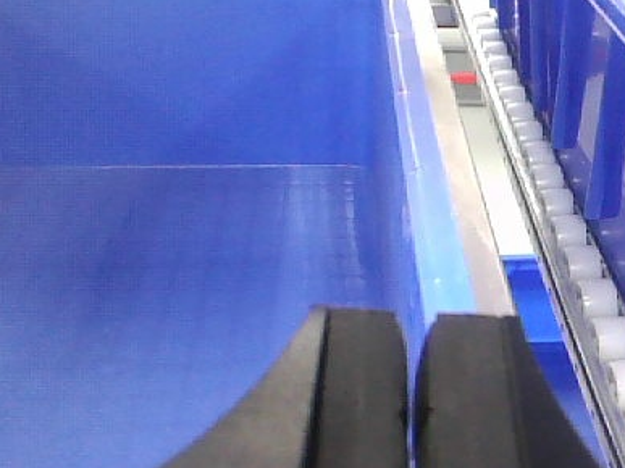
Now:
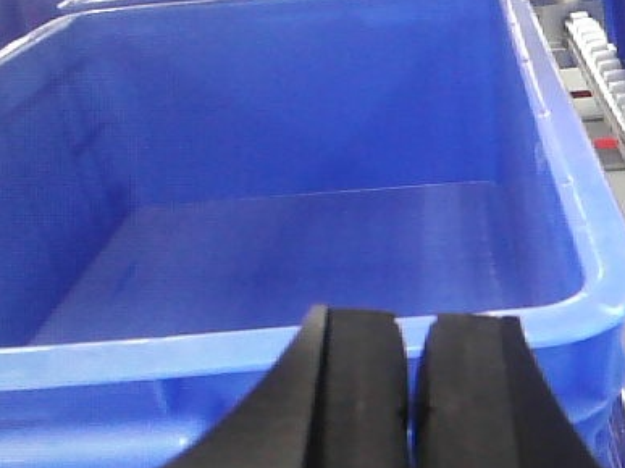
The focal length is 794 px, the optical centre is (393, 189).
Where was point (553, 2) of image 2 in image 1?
out of view
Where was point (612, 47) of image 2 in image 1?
[494, 14]
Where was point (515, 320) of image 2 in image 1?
on the gripper
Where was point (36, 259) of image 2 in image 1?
out of view
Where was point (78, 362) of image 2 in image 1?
out of view
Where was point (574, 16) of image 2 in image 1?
out of view
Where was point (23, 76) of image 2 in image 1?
out of view
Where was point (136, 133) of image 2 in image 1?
out of view
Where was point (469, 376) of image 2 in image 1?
on the gripper
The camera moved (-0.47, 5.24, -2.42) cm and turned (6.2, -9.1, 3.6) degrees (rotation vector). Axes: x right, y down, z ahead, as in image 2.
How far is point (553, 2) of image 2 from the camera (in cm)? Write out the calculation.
Same point in image 1: out of view, so can't triangulate
Estimated depth ≈ 112.1 cm
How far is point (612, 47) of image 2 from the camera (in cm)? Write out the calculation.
Same point in image 1: (494, 14)
Lens distortion: small
With the camera's turn undone = (494, 14) rotated by (-6.2, 9.1, -3.6) degrees = (614, 88)
Disparity in y = 88 − 47 = 41 px
Pixels from centre = 88 − 189 = -101 px
Depth = (focal length × move down − pixels from centre × move ahead) / disparity = (794 × 5.24 − (-101) × (-2.42)) / 41 = (4160.56 − 244.42) / 41 = 3916.14 / 41 = 95.5 cm
